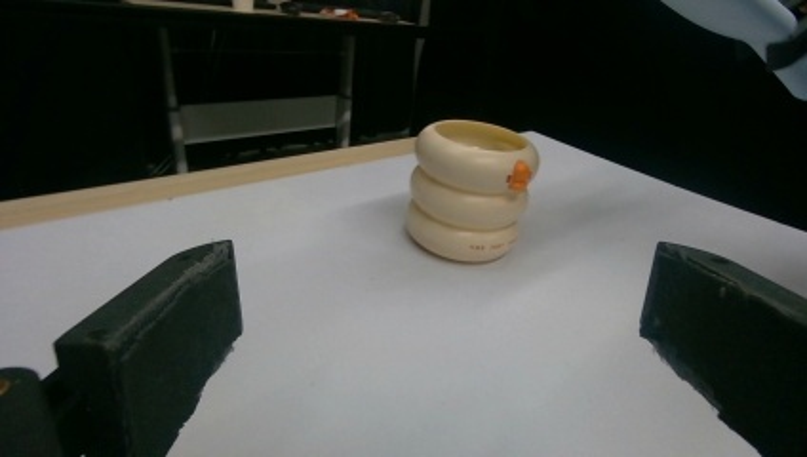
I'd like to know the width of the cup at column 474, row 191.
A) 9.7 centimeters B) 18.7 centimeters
A) 9.7 centimeters
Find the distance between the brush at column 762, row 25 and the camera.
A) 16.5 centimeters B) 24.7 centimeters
B) 24.7 centimeters
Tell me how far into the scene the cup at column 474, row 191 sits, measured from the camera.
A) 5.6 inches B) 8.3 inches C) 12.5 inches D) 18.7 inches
C) 12.5 inches
